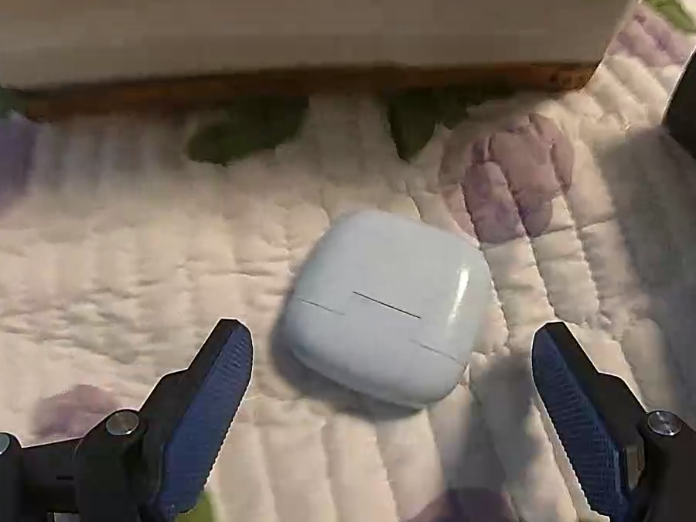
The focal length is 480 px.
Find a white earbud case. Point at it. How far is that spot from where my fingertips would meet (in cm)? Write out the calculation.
Where the fingertips would meet: at (391, 328), depth ≈ 13.1 cm
White earbud case: at (385, 320), depth ≈ 10.2 cm
Forward = object depth − fingertip depth = 10.2 − 13.1 = -2.9 cm
Right of the fingertips ≈ -0.1 cm
Down from the fingertips ≈ -1.0 cm
Total distance = √(forward² + right² + down²) = √((-2.9)² + (-0.1)² + (-1.0)²) = 3.1 cm
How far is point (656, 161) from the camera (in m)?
0.13
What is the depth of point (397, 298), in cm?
10.4
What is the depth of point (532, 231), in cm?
12.6
